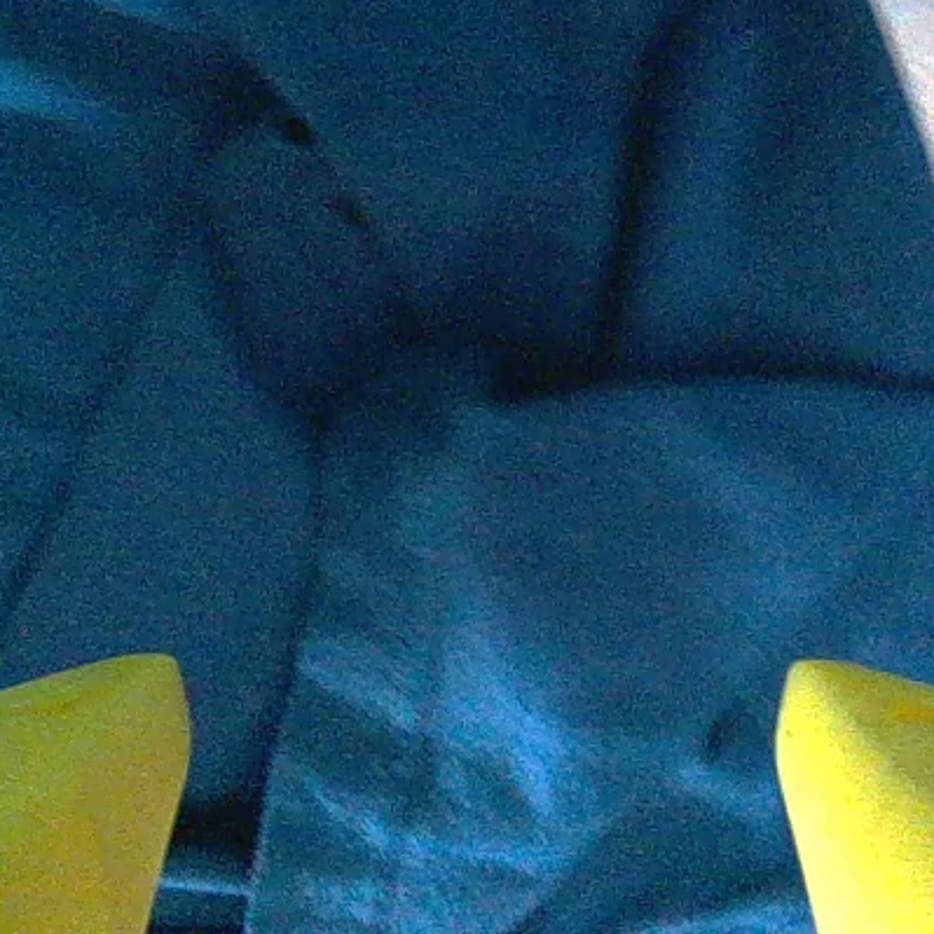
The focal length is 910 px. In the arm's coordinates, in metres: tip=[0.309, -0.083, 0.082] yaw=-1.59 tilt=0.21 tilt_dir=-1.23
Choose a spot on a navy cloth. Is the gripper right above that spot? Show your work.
Navy cloth: at (352, 261)
Spot straight below the gripper: (410, 446)
Gap right in the picture ≈ -0.007 m
Gap up in the picture ≈ 0.028 m
Picture right, in the arm's axes = (cos(yaw), sin(yaw)) = (cos(-1.59), sin(-1.59)) = (-0.019, -1.000)
Picture up, in the arm's axes = (-sin(yaw), cos(yaw)) = (1.000, -0.019)
Move = gap right · picture right + gap up · picture up = -0.007 · (-0.019, -1.000) + 0.028 · (1.000, -0.019) = (0.028, 0.006) m
Goal = tip + move = (0.309, -0.083) + (0.028, 0.006) = (0.337, -0.077) m
Distance to move = √(0.028² + 0.006²) = 0.029 m
Lined up (within 0.02 m)? 0.029 ≥ 0.02, so no
